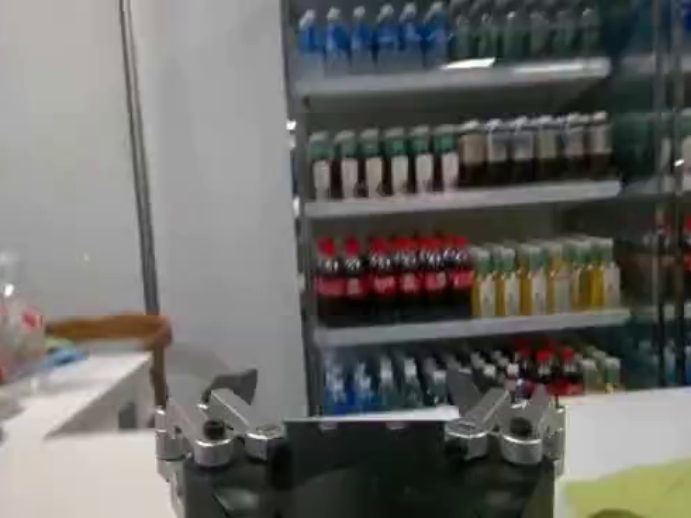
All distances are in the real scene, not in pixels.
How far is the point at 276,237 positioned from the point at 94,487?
1.438 m

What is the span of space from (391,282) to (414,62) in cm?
63.3

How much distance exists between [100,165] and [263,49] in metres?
0.789

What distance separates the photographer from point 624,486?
39.8 centimetres

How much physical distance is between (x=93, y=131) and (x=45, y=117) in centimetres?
19.7

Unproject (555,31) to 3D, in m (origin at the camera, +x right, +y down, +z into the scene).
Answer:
(0.590, -0.642, 1.338)

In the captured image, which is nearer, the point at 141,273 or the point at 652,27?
the point at 652,27

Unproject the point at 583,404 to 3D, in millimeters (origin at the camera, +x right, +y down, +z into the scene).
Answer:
(288, 177, 571)

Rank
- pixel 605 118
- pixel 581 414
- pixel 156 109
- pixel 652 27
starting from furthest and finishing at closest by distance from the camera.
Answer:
pixel 156 109 > pixel 605 118 > pixel 652 27 > pixel 581 414

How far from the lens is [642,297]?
1307mm

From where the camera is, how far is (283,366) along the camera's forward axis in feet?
6.170

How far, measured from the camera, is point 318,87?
128.2 centimetres

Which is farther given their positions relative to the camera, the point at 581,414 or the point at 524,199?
the point at 524,199

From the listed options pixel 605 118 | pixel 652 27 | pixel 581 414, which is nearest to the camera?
pixel 581 414

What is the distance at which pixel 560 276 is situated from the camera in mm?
1341

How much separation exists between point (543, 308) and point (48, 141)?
6.225ft

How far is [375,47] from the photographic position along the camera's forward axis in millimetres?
1326

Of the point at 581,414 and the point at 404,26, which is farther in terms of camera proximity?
the point at 404,26

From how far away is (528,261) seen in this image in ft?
4.392

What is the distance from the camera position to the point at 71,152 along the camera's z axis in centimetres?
179.1

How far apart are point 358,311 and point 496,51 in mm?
842

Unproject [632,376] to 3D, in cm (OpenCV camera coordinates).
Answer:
(82.6, 33.9, 136.4)

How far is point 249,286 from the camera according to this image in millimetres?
1852
